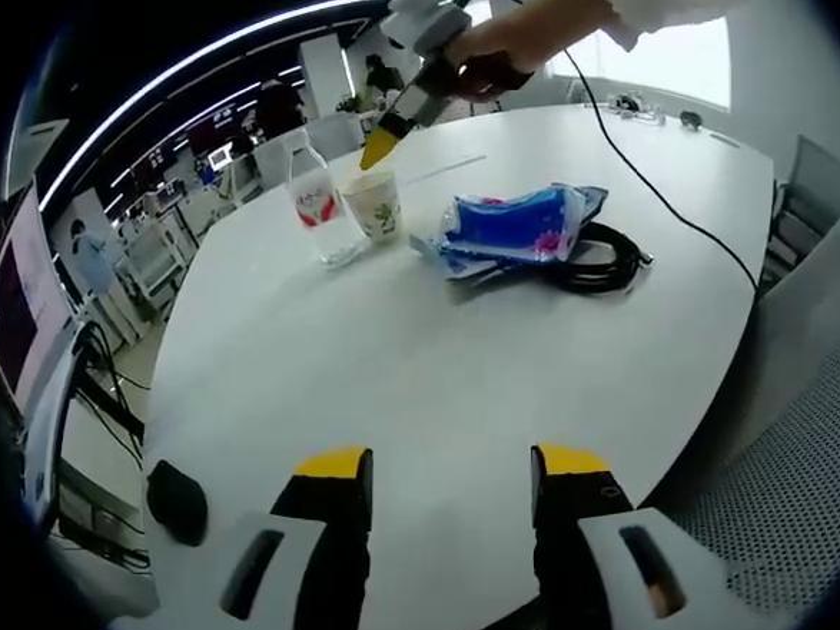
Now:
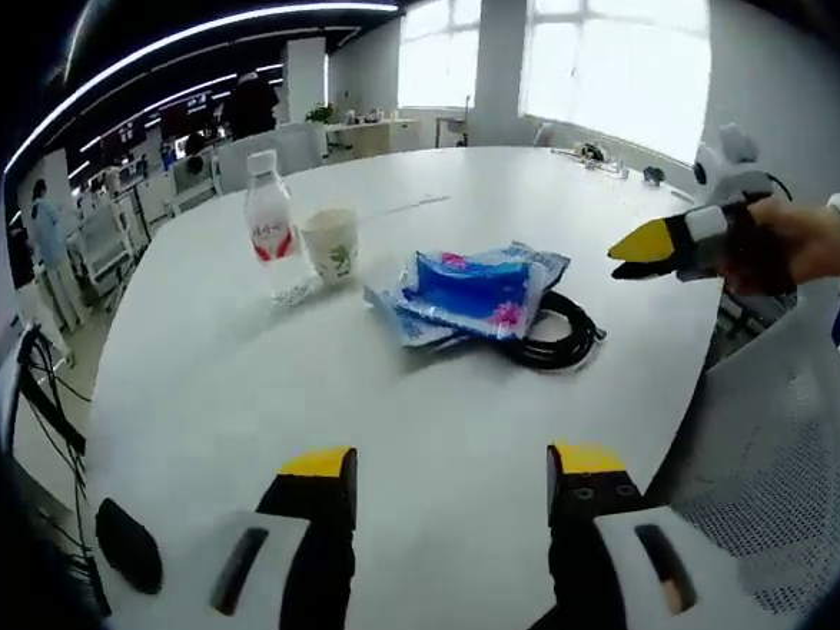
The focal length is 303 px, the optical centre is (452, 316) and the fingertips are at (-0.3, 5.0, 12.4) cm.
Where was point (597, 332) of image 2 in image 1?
[643, 257]
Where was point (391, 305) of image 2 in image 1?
[435, 249]
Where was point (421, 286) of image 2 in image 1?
[462, 228]
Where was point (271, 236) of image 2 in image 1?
[314, 203]
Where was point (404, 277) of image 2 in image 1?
[446, 221]
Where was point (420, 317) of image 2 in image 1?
[463, 254]
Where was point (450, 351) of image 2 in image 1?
[494, 282]
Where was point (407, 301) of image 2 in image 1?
[450, 242]
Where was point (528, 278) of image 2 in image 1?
[564, 204]
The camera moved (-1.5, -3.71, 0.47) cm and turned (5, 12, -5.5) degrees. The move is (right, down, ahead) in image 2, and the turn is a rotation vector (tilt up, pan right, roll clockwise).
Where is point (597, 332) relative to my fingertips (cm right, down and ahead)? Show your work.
In image 1: (643, 257)
Lens distortion: too large to triangulate
Depth ≈ 29.1 cm
Right of the camera ≈ 15.2 cm
Down from the camera ≈ 1.8 cm
Offset = (right, down, depth) - fingertips = (15.2, 1.8, 29.1) - (-0.3, 5.0, 12.4) = (15.5, -3.2, 16.7) cm
Would closing now pinch that exact spot? no
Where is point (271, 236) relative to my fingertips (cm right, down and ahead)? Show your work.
In image 1: (314, 203)
Lens distortion: too large to triangulate
Depth ≈ 26.2 cm
Right of the camera ≈ -18.5 cm
Down from the camera ≈ -8.1 cm
Offset = (right, down, depth) - fingertips = (-18.5, -8.1, 26.2) - (-0.3, 5.0, 12.4) = (-18.2, -13.1, 13.8) cm
Would closing now pinch that exact spot? no
